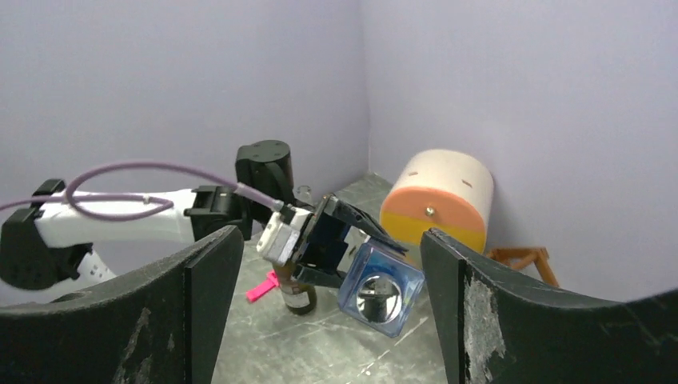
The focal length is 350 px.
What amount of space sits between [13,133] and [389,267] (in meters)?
0.72

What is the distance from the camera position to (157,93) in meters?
0.72

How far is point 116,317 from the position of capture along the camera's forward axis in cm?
6.8

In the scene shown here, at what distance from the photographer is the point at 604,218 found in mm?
637

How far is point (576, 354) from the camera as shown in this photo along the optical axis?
5.4 centimetres

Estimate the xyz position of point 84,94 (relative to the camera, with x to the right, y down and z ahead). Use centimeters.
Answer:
(-48.9, -17.9, 64.3)

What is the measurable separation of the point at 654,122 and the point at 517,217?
33.0 centimetres

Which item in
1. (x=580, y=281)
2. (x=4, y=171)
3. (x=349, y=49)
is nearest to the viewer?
(x=4, y=171)

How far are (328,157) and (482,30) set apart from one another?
0.56 meters

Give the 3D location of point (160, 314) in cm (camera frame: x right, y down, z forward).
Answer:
(-4.5, 3.0, 8.4)

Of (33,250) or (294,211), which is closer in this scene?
(294,211)

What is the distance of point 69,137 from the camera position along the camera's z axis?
0.66 meters

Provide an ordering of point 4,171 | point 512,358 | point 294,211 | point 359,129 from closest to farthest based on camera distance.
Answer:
point 512,358 < point 294,211 < point 4,171 < point 359,129

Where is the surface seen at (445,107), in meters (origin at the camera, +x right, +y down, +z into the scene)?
(0.244, -0.201, 0.843)

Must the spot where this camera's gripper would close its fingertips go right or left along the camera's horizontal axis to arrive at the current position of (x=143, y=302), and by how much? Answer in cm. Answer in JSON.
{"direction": "left", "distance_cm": 3.9}

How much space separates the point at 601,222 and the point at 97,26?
0.99 metres

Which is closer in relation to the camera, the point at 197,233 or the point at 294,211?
the point at 294,211

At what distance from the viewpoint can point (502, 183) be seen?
0.80 m

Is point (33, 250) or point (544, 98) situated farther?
point (544, 98)

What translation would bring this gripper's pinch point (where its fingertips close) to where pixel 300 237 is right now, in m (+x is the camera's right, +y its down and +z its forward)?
(-0.046, 0.035, 0.253)

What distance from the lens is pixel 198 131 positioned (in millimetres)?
804

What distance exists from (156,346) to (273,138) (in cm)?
88.4

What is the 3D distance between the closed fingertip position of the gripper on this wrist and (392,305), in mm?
153

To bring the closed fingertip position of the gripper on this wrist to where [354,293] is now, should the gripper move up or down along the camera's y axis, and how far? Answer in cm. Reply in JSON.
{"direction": "down", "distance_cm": 6.6}

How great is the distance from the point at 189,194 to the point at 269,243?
181 millimetres

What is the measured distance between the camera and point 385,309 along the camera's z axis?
27.6cm

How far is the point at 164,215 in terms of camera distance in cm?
44.0
